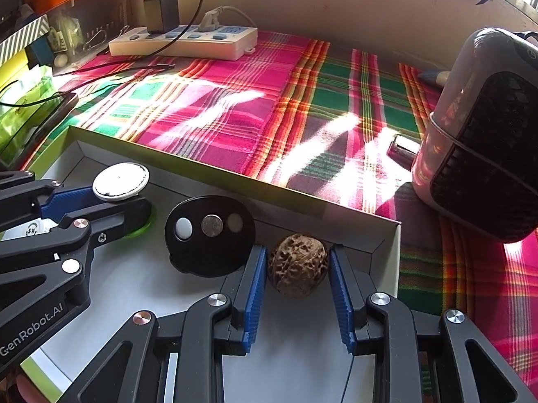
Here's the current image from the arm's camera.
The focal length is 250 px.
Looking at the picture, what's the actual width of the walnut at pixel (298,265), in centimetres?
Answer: roughly 2.5 cm
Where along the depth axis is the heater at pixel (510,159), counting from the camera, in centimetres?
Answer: roughly 10.1 cm
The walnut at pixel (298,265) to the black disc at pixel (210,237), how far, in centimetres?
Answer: roughly 4.4 cm
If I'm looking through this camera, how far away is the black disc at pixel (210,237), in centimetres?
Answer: roughly 11.3 cm
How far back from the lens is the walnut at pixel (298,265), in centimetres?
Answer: roughly 10.3 cm
